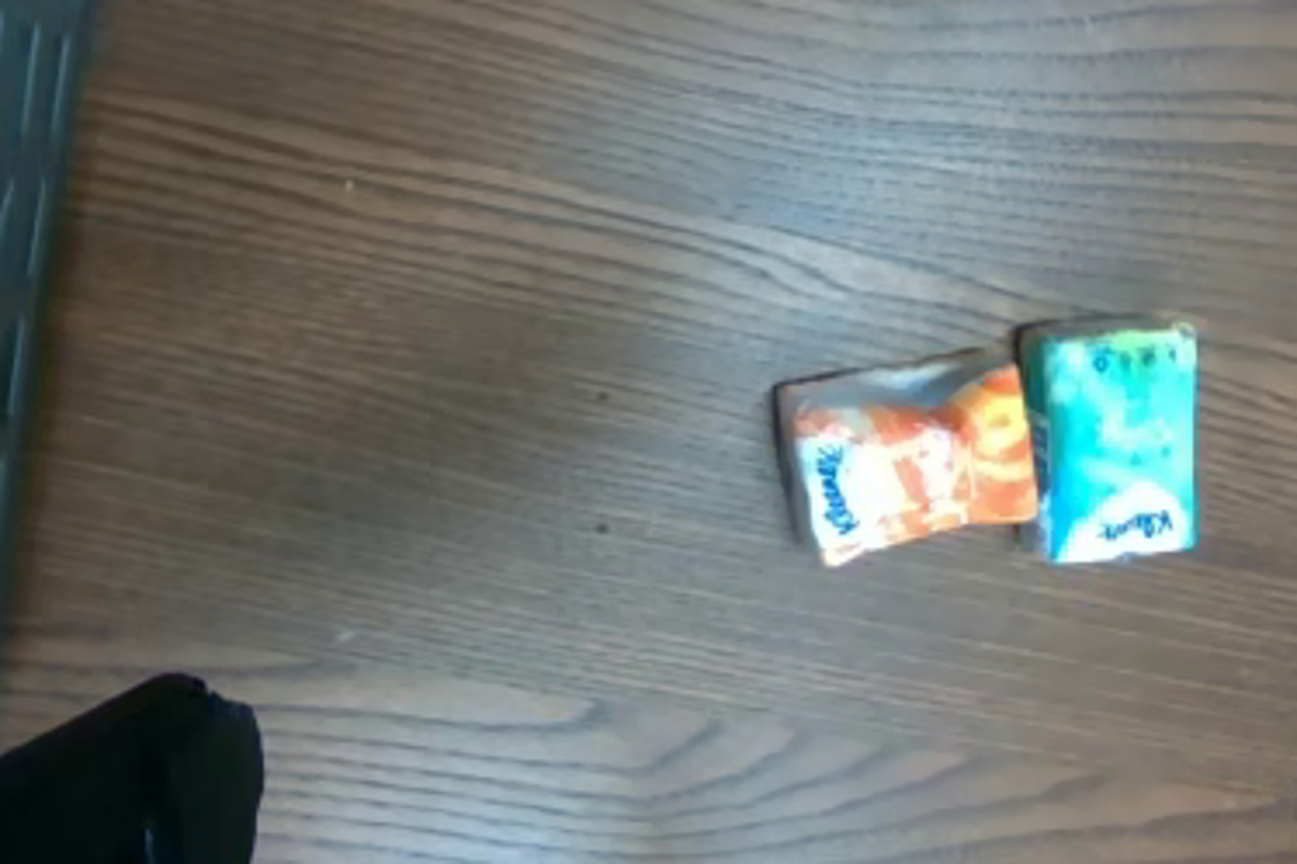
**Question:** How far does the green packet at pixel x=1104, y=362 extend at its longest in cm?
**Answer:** About 7.6 centimeters

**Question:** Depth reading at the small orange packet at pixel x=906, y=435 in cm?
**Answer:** About 34.1 centimeters

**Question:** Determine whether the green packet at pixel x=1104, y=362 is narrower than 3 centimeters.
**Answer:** No

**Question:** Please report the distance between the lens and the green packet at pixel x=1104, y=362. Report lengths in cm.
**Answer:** About 34.9 centimeters

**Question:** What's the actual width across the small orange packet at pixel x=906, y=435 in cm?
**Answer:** About 7.5 centimeters

